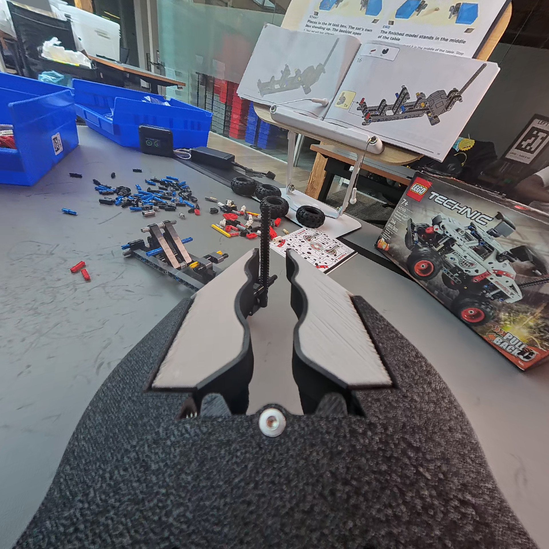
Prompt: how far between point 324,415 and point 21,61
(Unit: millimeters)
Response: 3812 mm

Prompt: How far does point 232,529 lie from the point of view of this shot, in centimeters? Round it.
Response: 4 cm

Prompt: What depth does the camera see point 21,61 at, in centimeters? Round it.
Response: 218 cm

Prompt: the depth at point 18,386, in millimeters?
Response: 148 mm

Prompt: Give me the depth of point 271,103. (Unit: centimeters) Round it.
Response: 42 cm

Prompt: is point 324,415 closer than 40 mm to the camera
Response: no

